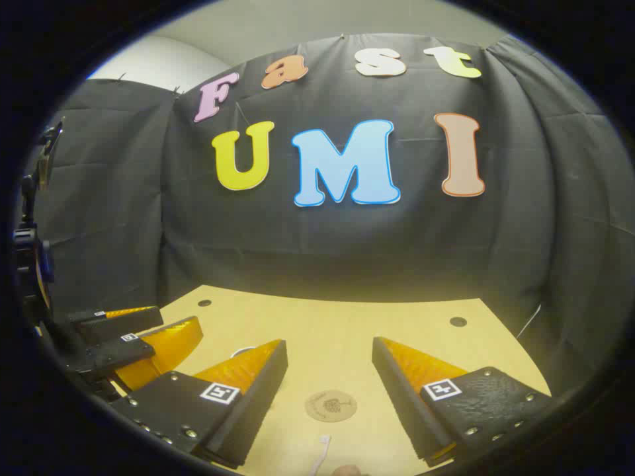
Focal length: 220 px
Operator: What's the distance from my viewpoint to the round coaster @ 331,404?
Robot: approx. 0.267 metres
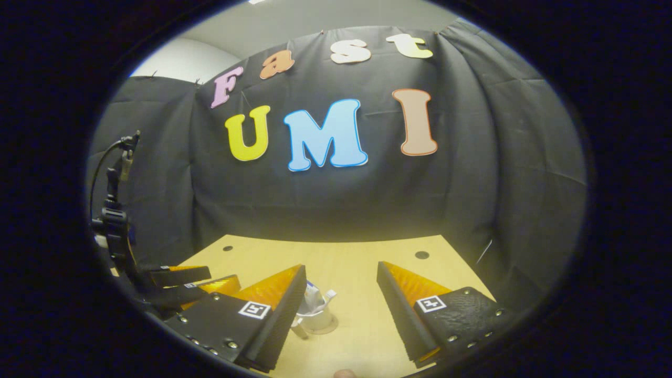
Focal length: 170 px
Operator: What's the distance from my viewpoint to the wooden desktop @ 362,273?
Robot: approx. 0.489 metres
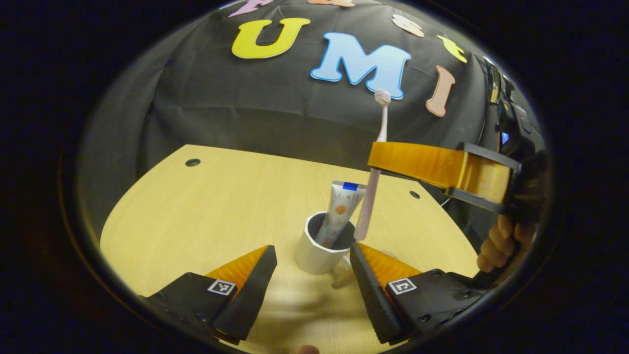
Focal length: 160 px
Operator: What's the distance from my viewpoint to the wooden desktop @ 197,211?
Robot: approx. 0.295 metres
